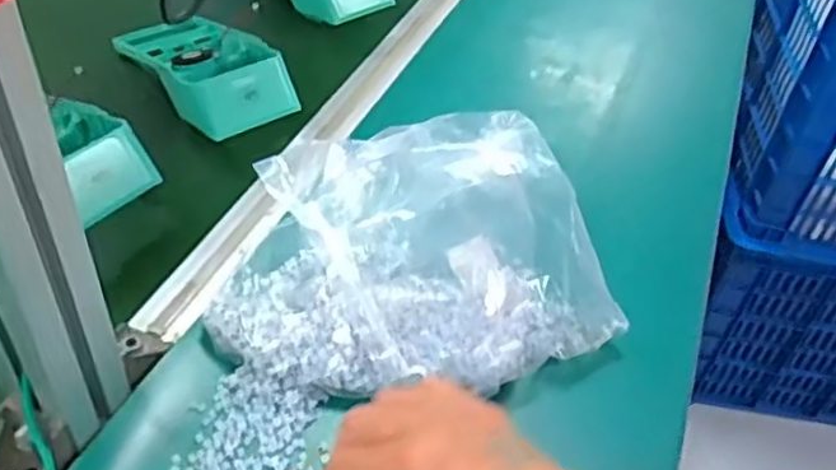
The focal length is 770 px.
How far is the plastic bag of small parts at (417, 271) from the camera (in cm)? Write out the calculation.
Edge pixels: (206, 321), (628, 324)
Real span ≈ 25.5 cm
Span in pixels = √((628 − 206)² + (324 − 321)²) = 422 px
Depth = focal length × real span / span in pixels = 770 × 25.5 / 422 = 46.5 cm
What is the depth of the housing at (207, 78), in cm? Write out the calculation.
Edge pixels: (112, 41), (300, 109)
Real span ≈ 16.5 cm
Span in pixels = √((300 − 112)² + (109 − 41)²) = 200 px
Depth = focal length × real span / span in pixels = 770 × 16.5 / 200 = 63.5 cm
